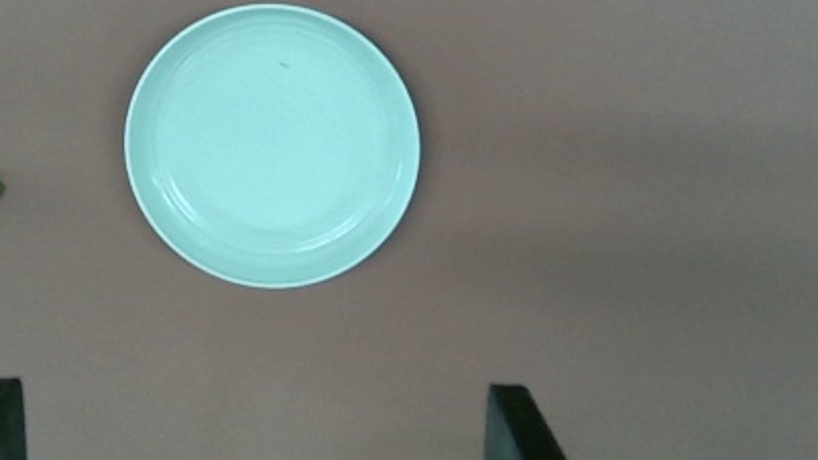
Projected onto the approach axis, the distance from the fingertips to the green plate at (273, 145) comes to 38.9 centimeters.
